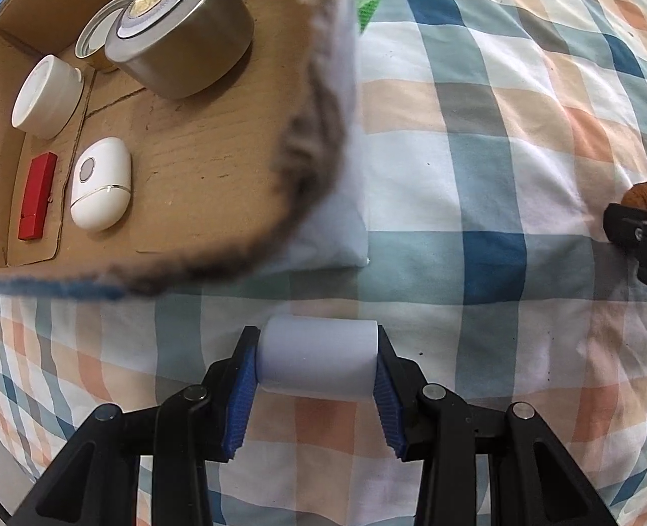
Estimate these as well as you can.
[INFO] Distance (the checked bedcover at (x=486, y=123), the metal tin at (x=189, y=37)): 13.7 cm
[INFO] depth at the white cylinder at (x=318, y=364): 10.2 cm
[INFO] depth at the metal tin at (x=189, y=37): 9.7 cm
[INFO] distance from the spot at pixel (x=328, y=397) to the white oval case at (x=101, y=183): 15.4 cm
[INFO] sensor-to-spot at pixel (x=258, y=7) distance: 14.0 cm
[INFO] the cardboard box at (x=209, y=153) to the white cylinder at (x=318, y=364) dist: 11.1 cm
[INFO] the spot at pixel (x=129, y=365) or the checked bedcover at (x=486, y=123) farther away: The spot at pixel (x=129, y=365)
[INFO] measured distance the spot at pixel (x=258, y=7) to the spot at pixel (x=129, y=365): 22.8 cm
